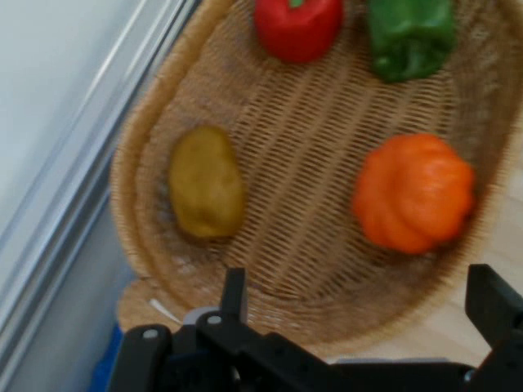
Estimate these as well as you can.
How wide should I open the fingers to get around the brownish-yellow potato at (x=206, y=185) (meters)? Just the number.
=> 0.054
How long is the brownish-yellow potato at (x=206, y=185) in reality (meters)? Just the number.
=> 0.087
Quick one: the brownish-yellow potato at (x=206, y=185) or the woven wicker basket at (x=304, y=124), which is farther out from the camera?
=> woven wicker basket
